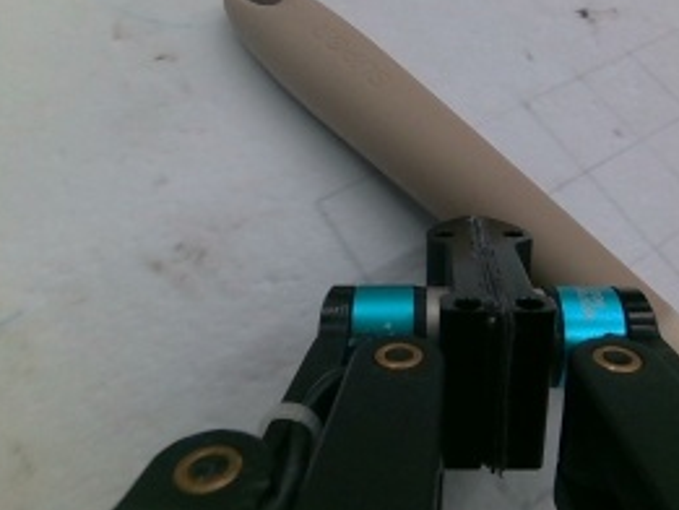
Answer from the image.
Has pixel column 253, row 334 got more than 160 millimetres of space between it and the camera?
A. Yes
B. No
B
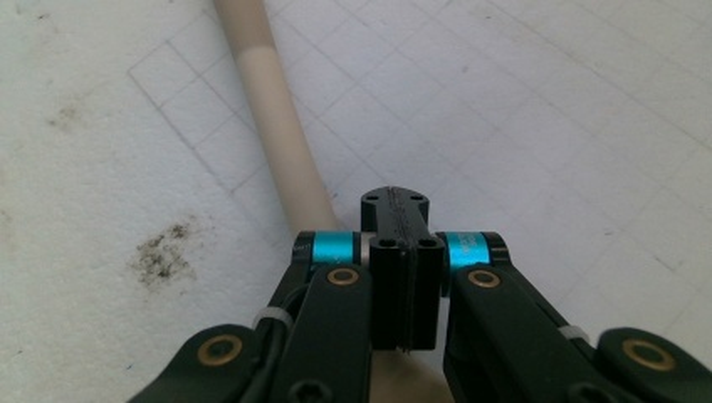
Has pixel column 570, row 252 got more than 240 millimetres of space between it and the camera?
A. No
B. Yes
A
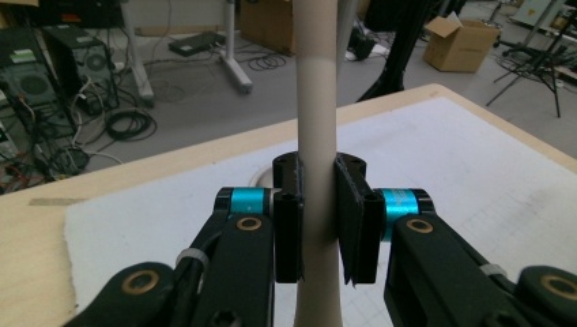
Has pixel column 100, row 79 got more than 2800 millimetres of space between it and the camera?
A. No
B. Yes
A
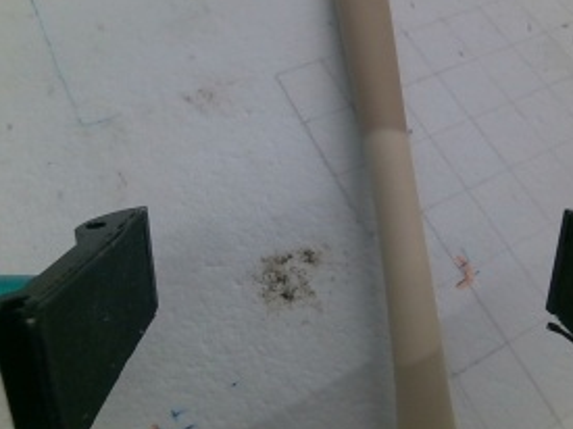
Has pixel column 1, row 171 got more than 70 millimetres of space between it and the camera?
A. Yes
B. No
A
